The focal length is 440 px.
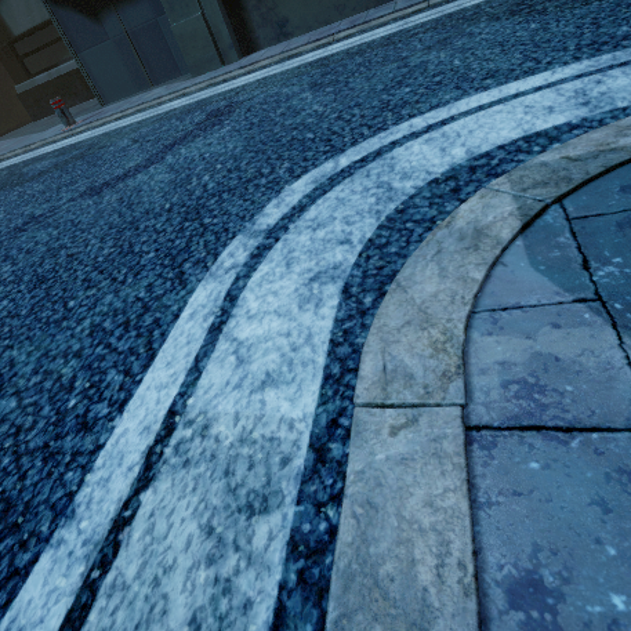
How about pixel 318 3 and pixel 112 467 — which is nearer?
pixel 112 467

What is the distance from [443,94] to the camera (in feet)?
9.51

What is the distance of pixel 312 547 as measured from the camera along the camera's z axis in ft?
3.53

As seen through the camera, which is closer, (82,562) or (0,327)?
(82,562)

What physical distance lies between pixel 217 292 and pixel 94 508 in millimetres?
964

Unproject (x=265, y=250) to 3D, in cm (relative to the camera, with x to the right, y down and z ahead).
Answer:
(-25, -32, 209)

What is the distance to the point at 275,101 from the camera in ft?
14.0

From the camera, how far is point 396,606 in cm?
91

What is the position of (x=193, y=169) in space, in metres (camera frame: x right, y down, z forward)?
(-1.00, -1.21, 3.44)

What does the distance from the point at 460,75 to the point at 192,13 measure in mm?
5656

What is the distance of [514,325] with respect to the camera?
1342 mm

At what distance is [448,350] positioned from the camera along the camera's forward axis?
1314 mm

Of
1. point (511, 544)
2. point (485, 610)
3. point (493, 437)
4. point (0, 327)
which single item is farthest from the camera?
point (0, 327)

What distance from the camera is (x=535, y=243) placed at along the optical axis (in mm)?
1568

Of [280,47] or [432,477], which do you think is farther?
[280,47]

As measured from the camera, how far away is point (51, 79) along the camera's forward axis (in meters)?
10.7

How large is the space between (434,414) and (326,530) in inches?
15.1

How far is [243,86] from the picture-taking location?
543 centimetres

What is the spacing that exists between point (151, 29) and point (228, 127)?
216 inches

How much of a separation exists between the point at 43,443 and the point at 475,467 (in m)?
1.43

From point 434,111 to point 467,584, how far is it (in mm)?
2598

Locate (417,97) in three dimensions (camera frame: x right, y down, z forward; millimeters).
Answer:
(701, -1526, 3022)

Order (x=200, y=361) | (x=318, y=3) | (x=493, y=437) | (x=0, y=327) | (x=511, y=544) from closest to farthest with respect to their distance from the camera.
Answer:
(x=511, y=544), (x=493, y=437), (x=200, y=361), (x=0, y=327), (x=318, y=3)
